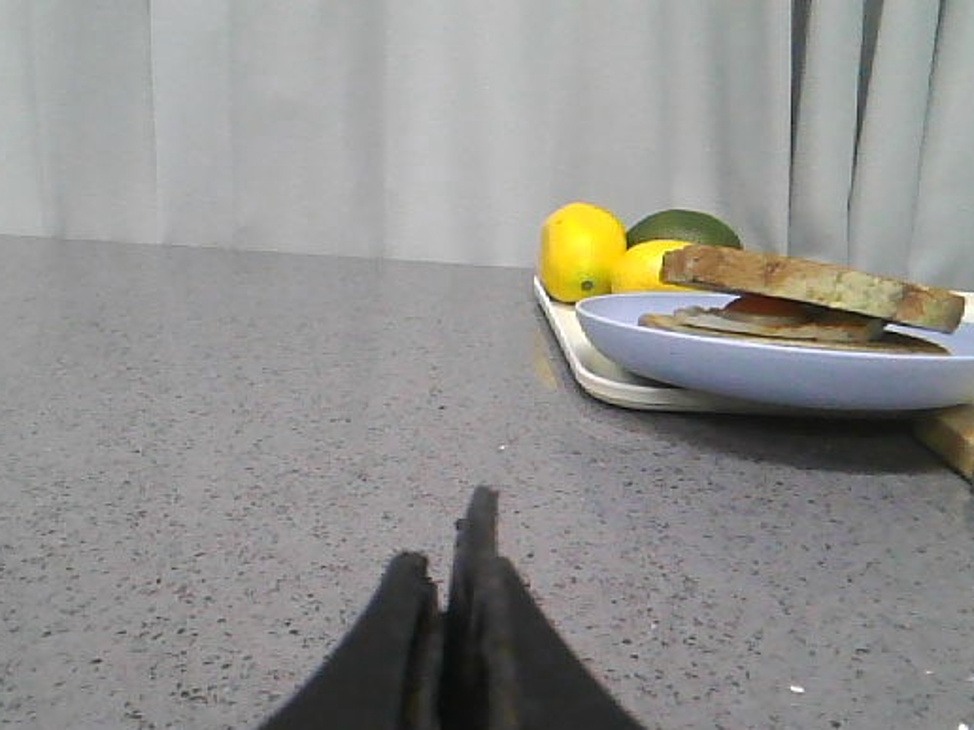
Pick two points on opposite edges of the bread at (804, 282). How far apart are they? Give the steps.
Actual size ≈ 13.8 cm
Edge pixels: (665, 257), (961, 311)
Size in the image = √((961 − 665)² + (311 − 257)²) = 301 px
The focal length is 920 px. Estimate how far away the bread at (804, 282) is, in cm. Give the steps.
Distance from the camera = focal length × actual size / size in the image = 920 × 13.8 / 301 = 42.2 cm
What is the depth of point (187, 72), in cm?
71.0
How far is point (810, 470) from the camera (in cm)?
40.9
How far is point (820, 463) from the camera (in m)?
0.416
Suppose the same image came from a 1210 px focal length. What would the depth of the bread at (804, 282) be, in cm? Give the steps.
Distance from the camera = focal length × actual size / size in the image = 1210 × 13.8 / 301 = 55.5 cm
